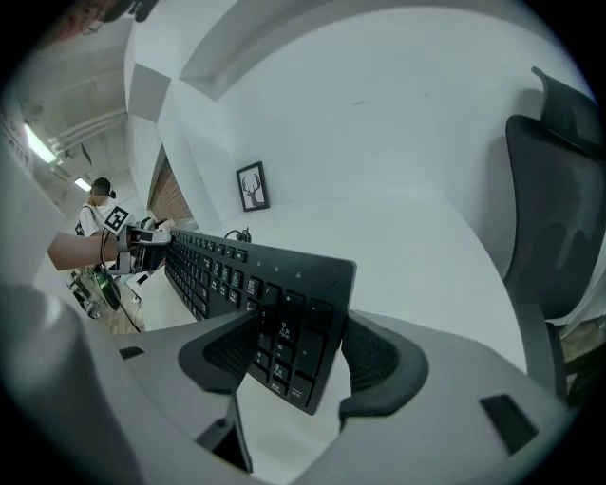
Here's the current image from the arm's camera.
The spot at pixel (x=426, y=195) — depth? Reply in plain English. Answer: About 12.5in from the camera.
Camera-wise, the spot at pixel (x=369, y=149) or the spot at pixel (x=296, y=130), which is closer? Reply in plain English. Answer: The spot at pixel (x=369, y=149) is nearer the lens.
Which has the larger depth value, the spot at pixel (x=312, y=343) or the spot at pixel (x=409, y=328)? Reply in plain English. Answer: The spot at pixel (x=312, y=343) lies farther out.
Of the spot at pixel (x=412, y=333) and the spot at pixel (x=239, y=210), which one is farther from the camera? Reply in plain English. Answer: The more distant is the spot at pixel (x=239, y=210).
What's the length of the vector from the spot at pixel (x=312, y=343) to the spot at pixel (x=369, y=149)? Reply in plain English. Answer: Just about 17.7in.
